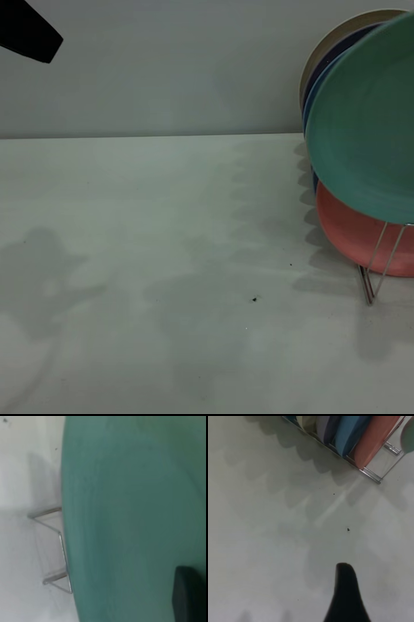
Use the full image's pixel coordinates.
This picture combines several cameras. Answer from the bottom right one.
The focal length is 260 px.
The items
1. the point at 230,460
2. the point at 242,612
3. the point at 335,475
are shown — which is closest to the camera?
the point at 242,612

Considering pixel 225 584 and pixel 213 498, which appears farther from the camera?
pixel 213 498

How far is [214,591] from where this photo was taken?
1.118 ft

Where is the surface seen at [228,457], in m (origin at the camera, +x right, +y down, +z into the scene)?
(-0.133, -0.100, 0.422)

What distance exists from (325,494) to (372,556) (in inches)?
5.03

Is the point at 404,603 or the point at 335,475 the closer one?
the point at 404,603

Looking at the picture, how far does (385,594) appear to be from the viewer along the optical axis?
40.7 cm

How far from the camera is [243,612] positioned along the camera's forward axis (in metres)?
0.341

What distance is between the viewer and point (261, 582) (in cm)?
36.2

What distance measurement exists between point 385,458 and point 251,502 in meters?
0.278

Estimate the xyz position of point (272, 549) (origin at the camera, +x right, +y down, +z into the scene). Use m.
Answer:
(-0.056, 0.045, 0.385)

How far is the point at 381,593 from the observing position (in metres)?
0.406

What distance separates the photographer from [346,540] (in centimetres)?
42.5

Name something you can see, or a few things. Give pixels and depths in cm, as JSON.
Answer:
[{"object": "blue plate", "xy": [349, 435], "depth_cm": 33.7}, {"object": "rack", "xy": [379, 469], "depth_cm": 50.4}, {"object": "salmon-pink plate", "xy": [375, 439], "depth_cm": 35.2}]

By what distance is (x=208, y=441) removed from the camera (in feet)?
1.385

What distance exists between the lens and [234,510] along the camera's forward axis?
0.391m

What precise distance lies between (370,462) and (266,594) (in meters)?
0.309

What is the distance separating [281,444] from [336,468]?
0.349 feet
